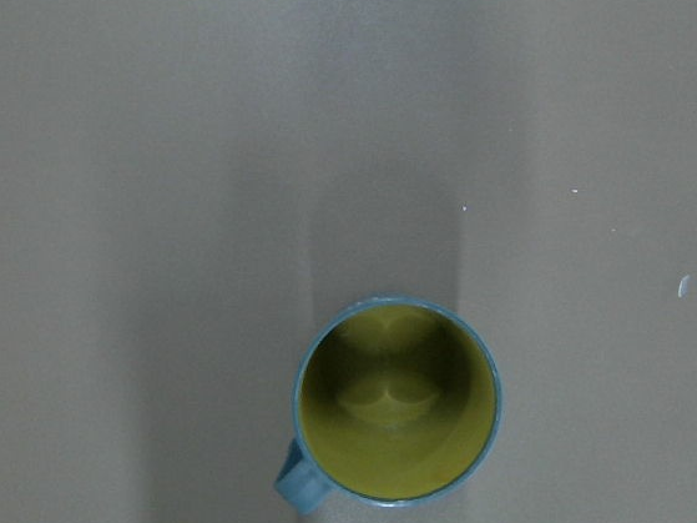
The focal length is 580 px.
(1) From this vantage point, how far off is point [28, 59]?
1) 13 inches 2) 7 inches
Solution: 1
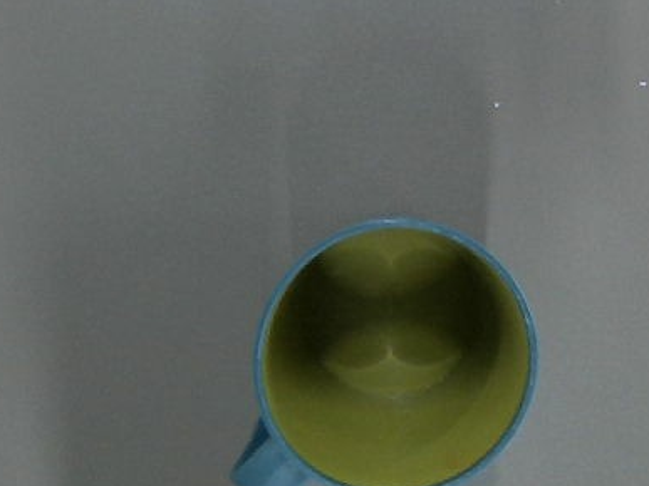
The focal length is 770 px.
(2) From this vantage point, how far off is point [62, 324]?
1) 23 inches 2) 4 inches 3) 13 inches 4) 8 inches
Solution: 3
